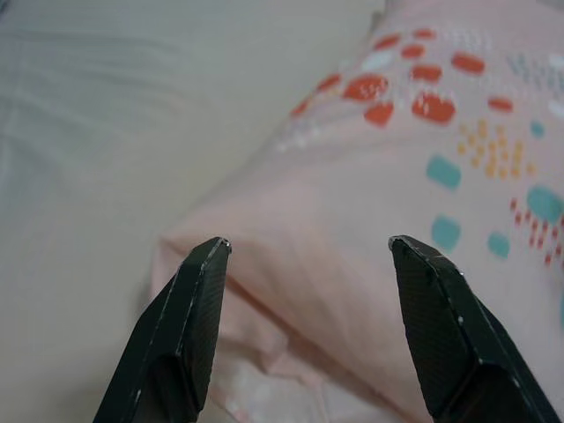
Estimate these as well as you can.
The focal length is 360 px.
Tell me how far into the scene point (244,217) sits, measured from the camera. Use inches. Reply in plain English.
Point (244,217) sits about 8.3 inches away.
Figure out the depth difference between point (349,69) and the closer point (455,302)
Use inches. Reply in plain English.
It's 9.9 inches deeper.
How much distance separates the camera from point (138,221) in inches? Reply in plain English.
14.2 inches or so.
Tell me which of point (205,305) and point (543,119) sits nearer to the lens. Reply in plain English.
Point (205,305) is closer.
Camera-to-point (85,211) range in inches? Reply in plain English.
It's 14.5 inches away.
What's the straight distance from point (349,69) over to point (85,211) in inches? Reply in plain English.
Best guess: 11.7 inches.
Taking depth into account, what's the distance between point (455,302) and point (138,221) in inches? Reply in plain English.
Around 13.3 inches, point to point.
